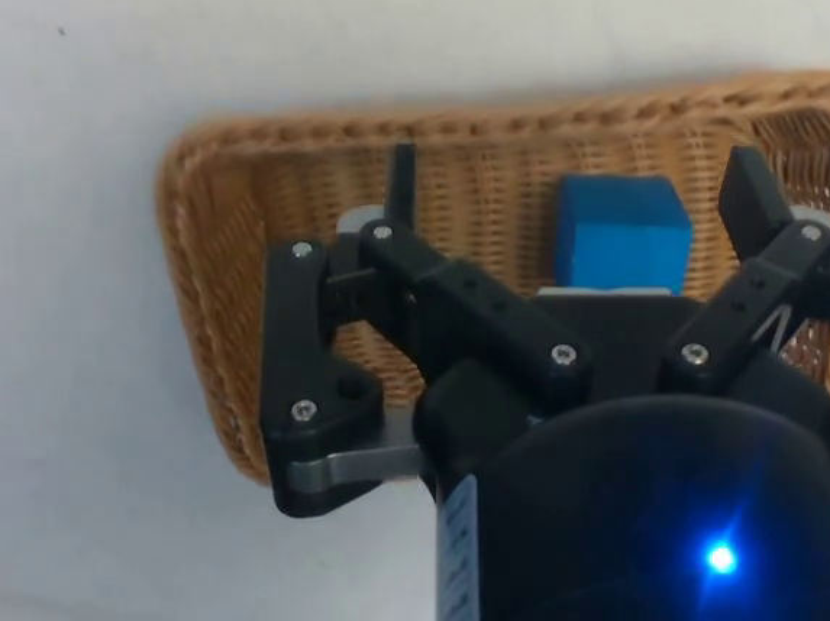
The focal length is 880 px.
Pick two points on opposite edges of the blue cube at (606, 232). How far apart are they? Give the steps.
Real size ~ 6.2 cm
Edge pixels: (556, 230), (691, 237)
Size in pixels = sqrt((691 - 556)**2 + (237 - 230)**2) = 135 px
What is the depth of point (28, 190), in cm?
40.8
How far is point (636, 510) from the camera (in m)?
0.107
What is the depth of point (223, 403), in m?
0.402
